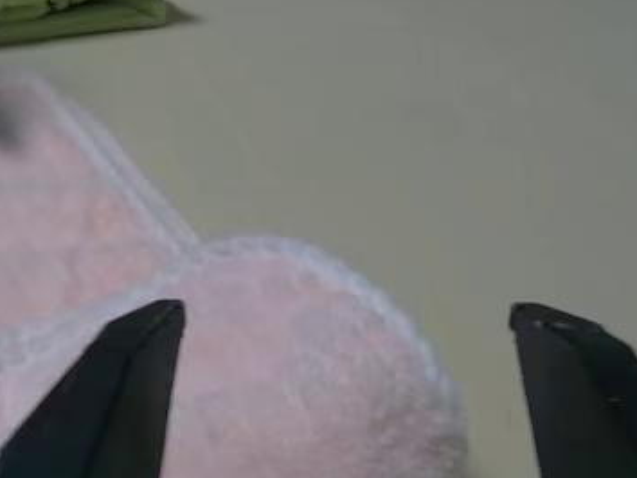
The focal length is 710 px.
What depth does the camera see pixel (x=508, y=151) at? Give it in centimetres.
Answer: 42.3
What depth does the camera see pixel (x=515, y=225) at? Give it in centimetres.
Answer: 35.7
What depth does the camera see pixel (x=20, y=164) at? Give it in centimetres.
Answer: 33.3
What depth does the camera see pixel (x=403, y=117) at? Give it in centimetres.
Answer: 44.3
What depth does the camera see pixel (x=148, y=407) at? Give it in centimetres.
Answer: 10.0
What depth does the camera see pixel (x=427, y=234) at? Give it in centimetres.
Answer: 33.8
